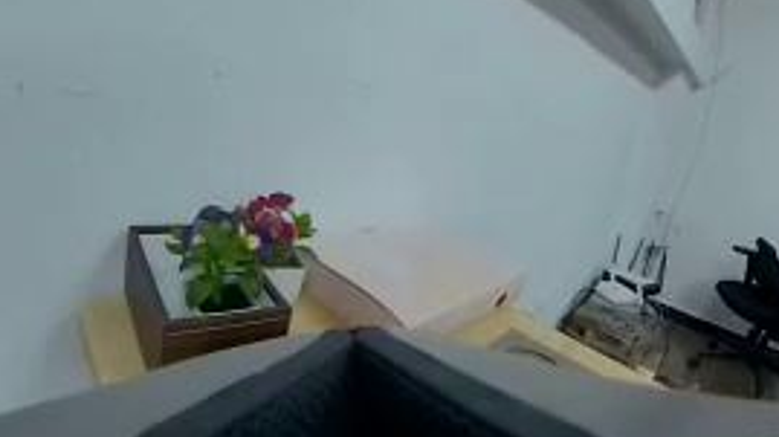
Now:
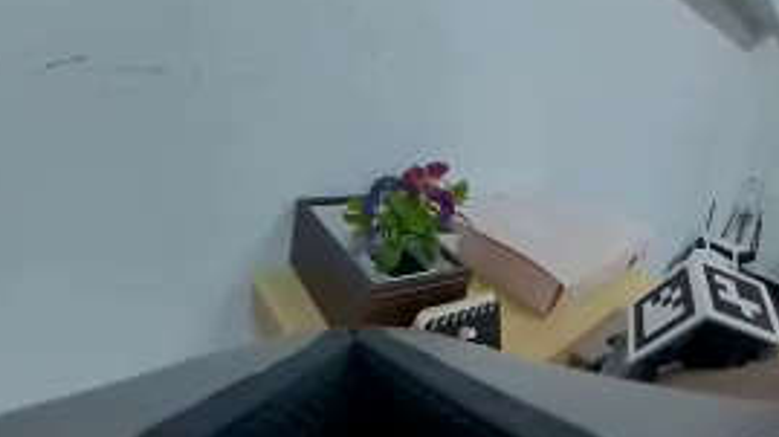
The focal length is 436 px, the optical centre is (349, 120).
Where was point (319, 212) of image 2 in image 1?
[145, 241]
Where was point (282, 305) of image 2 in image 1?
[98, 336]
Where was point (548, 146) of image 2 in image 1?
[425, 180]
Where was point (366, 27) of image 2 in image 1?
[209, 50]
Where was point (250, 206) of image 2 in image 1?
[78, 231]
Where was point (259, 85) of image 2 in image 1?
[86, 104]
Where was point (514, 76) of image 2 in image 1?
[382, 108]
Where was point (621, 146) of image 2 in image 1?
[510, 181]
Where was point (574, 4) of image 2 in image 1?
[454, 37]
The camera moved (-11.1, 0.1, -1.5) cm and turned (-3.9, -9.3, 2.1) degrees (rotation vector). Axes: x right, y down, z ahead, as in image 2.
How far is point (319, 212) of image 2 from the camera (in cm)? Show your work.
In image 1: (145, 241)
Lens distortion: too large to triangulate
Depth by eye ≈ 51.3 cm
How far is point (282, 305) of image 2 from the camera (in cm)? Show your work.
In image 1: (98, 336)
Lens distortion: too large to triangulate
Depth by eye ≈ 47.9 cm
